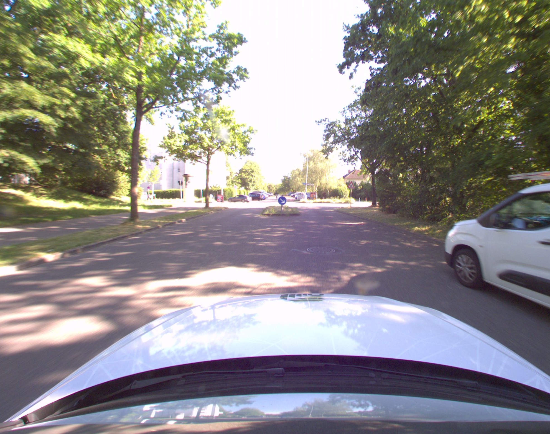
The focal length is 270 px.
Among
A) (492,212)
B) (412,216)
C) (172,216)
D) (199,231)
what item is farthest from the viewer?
(172,216)

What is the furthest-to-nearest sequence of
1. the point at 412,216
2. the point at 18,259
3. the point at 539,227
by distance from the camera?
the point at 412,216 > the point at 18,259 > the point at 539,227

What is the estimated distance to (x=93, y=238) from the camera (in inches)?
375

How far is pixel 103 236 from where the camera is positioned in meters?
9.97

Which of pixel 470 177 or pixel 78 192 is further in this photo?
pixel 78 192

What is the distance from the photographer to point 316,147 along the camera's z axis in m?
58.2

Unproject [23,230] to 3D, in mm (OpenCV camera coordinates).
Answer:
(-9727, 458, 11550)

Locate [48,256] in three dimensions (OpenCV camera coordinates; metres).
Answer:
(-5.52, 0.91, 7.27)

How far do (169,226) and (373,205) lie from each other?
1854cm

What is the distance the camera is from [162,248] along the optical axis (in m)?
8.29

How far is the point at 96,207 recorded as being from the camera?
22.7 metres

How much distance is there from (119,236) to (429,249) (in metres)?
10.3

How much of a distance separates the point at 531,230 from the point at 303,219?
41.7 feet

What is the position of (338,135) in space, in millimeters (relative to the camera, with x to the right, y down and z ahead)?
(6970, -8696, 27734)

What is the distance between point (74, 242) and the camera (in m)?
8.96

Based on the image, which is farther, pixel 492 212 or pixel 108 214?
pixel 108 214

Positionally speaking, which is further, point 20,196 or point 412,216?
point 20,196

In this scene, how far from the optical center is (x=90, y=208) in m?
22.5

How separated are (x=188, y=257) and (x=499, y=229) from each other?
6368 millimetres

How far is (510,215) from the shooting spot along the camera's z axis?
358 cm

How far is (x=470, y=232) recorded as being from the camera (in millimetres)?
4211

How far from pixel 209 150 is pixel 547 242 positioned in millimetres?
25079

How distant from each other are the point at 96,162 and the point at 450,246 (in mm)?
16683
